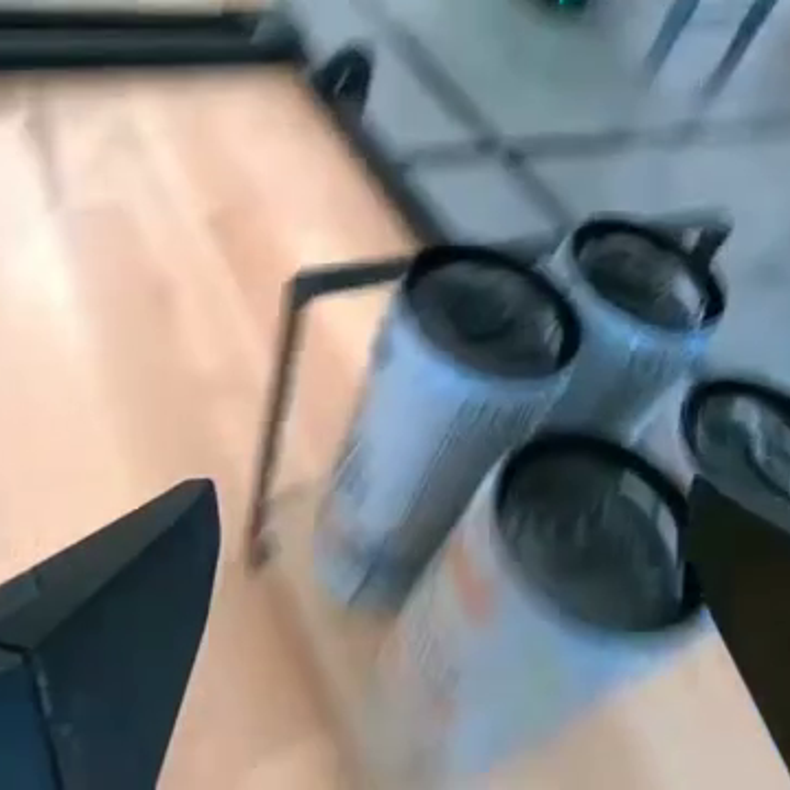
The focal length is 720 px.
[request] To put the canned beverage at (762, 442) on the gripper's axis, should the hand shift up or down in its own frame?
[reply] down
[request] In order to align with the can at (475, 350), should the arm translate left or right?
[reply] right
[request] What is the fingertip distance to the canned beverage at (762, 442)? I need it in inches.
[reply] roughly 5.0 in
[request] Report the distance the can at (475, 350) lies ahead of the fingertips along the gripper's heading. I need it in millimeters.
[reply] roughly 88 mm
